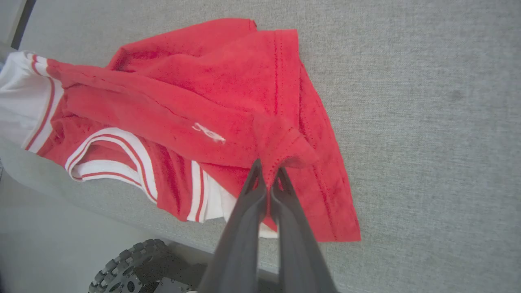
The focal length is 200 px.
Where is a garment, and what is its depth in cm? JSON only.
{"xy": [200, 103], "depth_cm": 14.0}
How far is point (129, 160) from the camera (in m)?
0.21
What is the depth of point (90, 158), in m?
0.23
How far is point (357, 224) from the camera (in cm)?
13.4
